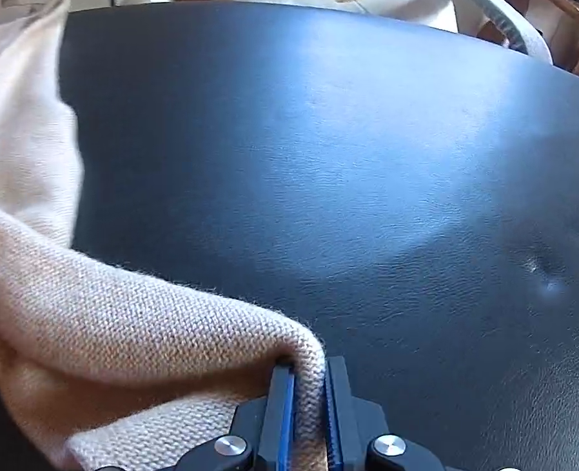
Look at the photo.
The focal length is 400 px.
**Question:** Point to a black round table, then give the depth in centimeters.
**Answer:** x=413, y=199, 22.7 cm

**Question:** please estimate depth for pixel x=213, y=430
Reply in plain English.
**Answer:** It's roughly 10.6 cm from the lens.

